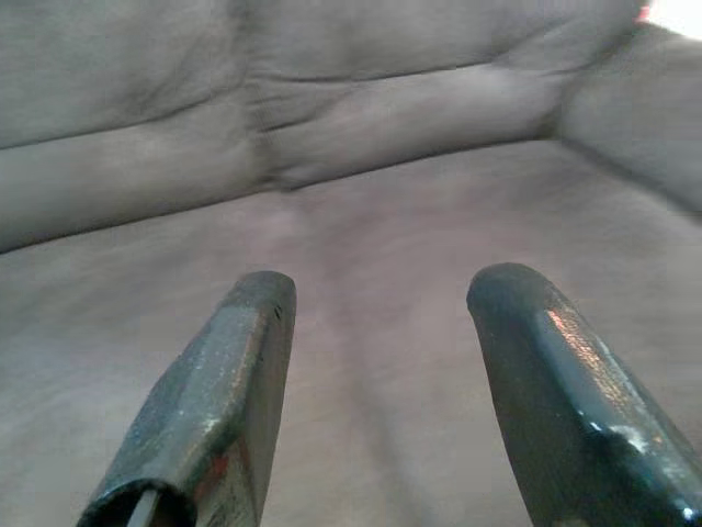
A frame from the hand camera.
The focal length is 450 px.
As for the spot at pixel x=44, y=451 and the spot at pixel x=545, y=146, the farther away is the spot at pixel x=545, y=146.
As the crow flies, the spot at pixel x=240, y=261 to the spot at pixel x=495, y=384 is 46.1 centimeters.
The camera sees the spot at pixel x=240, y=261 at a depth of 52.1 centimeters.
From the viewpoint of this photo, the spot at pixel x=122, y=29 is 54.8 centimeters away.
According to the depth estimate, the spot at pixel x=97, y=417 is 37.5 centimeters from the camera.
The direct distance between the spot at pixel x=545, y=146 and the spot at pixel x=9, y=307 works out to 77.4 centimeters.
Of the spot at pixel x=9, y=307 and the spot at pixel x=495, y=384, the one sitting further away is the spot at pixel x=9, y=307.
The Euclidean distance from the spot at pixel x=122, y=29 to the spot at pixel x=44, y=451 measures 48.3 centimeters.
